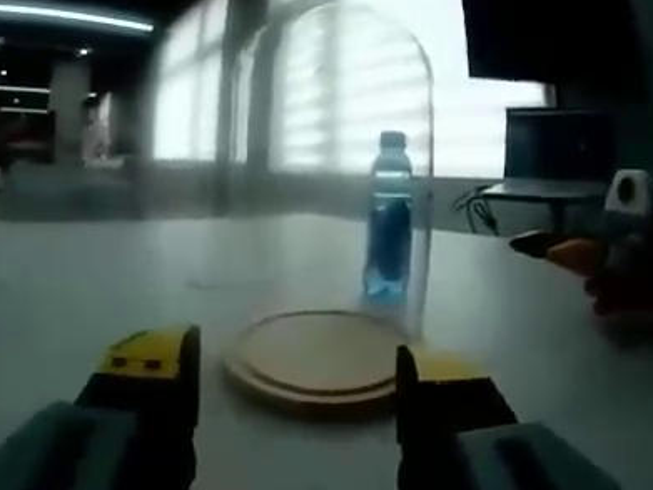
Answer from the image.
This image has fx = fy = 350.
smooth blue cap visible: 1
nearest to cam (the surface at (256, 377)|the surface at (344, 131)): The surface at (256, 377)
